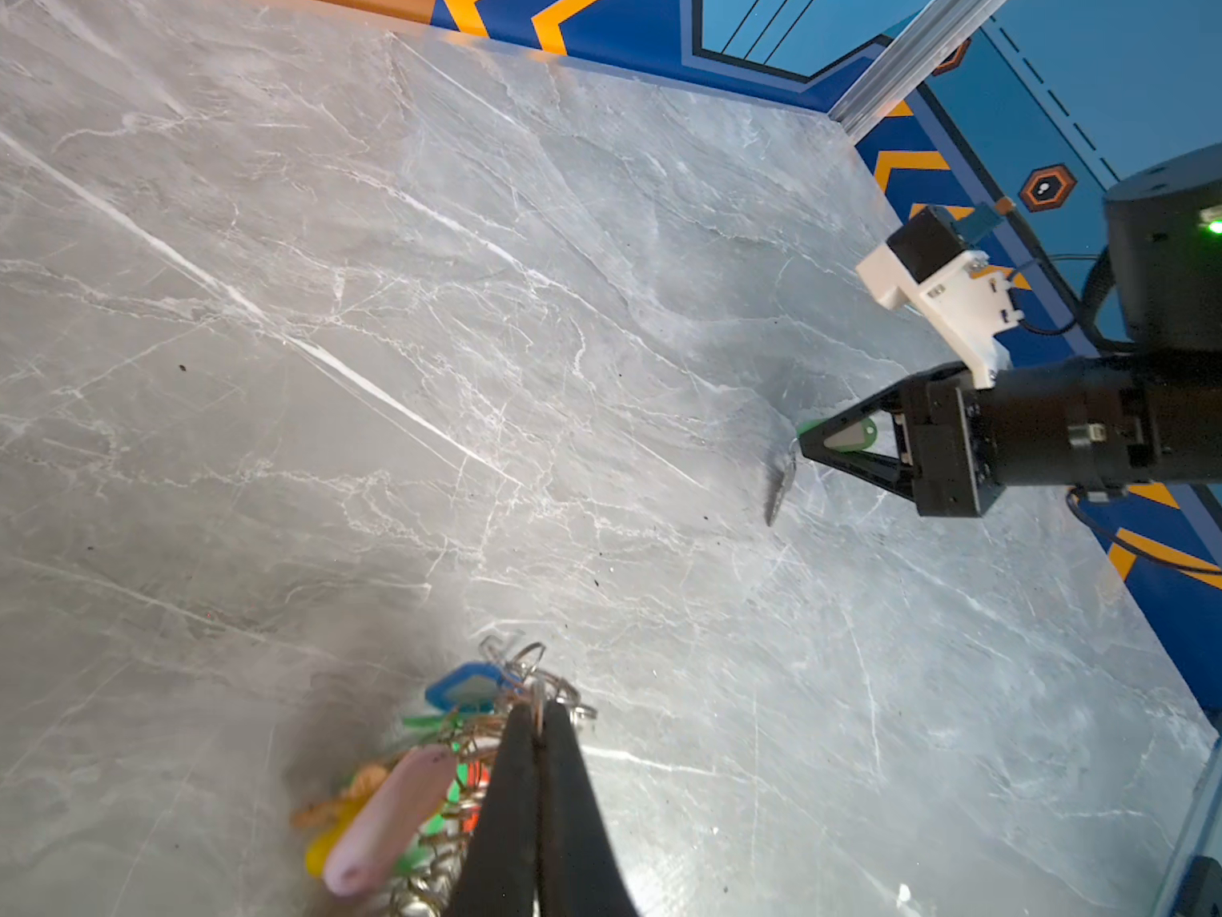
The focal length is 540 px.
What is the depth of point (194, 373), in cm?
23.8
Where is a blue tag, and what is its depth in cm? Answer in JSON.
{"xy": [464, 691], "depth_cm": 22.4}
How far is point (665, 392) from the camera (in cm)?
35.8
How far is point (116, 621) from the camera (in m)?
0.194
